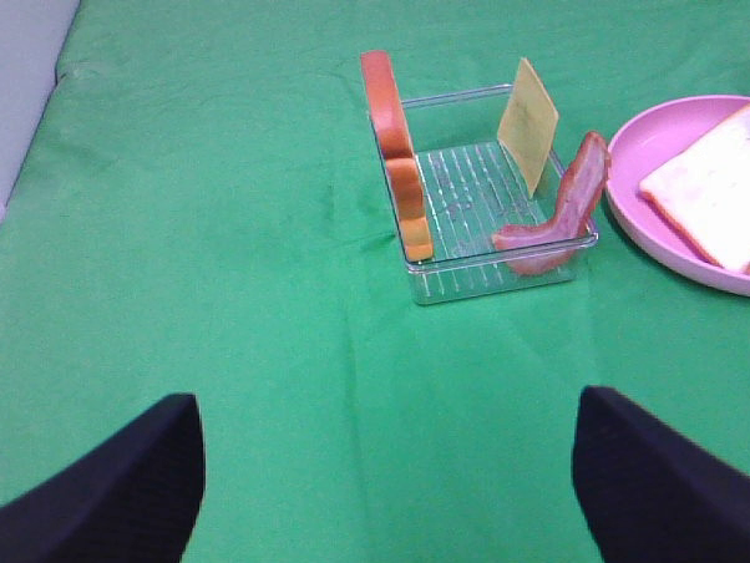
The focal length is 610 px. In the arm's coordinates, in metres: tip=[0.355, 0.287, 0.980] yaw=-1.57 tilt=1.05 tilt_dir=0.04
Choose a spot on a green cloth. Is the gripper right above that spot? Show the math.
Green cloth: at (196, 242)
Spot straight below the gripper: below the picture
Gap right in the picture ≈ -0.169 m
Gap up in the picture ≈ 0.287 m
Picture right, in the arm's axes = (cos(yaw), sin(yaw)) = (cos(-1.57), sin(-1.57)) = (0.001, -1.000)
Picture up, in the arm's axes = (-sin(yaw), cos(yaw)) = (1.000, 0.001)
Move = gap right · picture right + gap up · picture up = -0.169 · (0.001, -1.000) + 0.287 · (1.000, 0.001) = (0.287, 0.169) m
Target = tip + move = (0.355, 0.287) + (0.287, 0.169) = (0.642, 0.456) m
Distance to move = √(0.287² + 0.169²) = 0.333 m
Lined up (within 0.02 m)? 0.333 ≥ 0.02, so no
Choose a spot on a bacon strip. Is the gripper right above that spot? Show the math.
Bacon strip: at (583, 181)
Spot straight below the gripper: below the picture
Gap right in the picture ≈ 0.128 m
Gap up in the picture ≈ 0.265 m
Picture right, in the arm's axes = (cos(yaw), sin(yaw)) = (cos(-1.57), sin(-1.57)) = (0.001, -1.000)
Picture up, in the arm's axes = (-sin(yaw), cos(yaw)) = (1.000, 0.001)
Move = gap right · picture right + gap up · picture up = 0.128 · (0.001, -1.000) + 0.265 · (1.000, 0.001) = (0.265, -0.128) m
Target = tip + move = (0.355, 0.287) + (0.265, -0.128) = (0.620, 0.159) m
Distance to move = √(0.265² + (-0.128)²) = 0.294 m
Lined up (within 0.02 m)? 0.294 ≥ 0.02, so no
